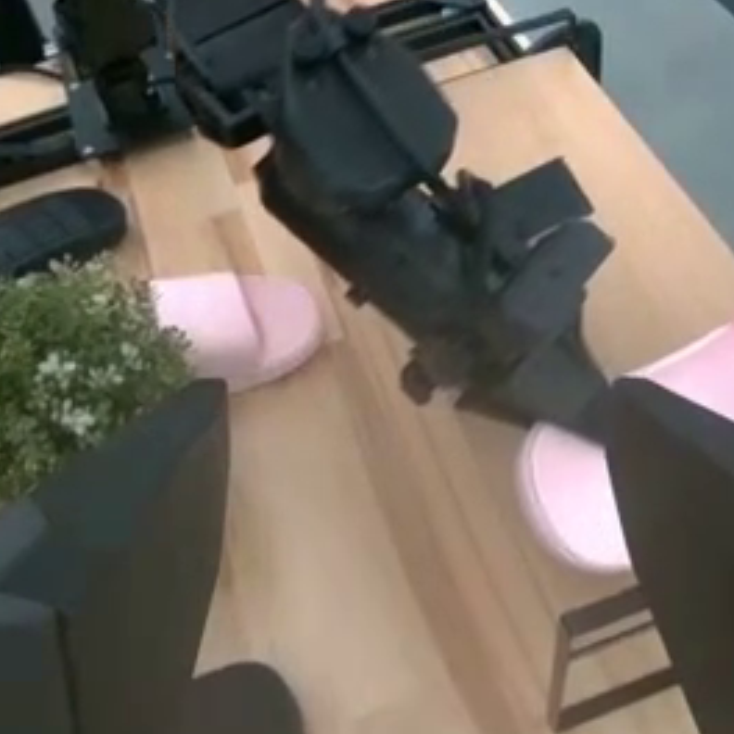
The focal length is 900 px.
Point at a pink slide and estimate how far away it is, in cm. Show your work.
Position in the image: (246, 315)
Opposite edges: (234, 277), (245, 387)
Size in pixels = sqrt((245 - 234)^2 + (387 - 277)^2) = 111 px
Physical size: about 8.9 cm
Distance = focal length * physical size / size in pixels = 900 * 8.9 / 111 = 72.2 cm
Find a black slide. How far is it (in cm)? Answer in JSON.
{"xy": [65, 223], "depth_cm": 79.1}
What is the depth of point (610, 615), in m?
0.401
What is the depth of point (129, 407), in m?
0.516
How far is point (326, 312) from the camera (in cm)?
74.3
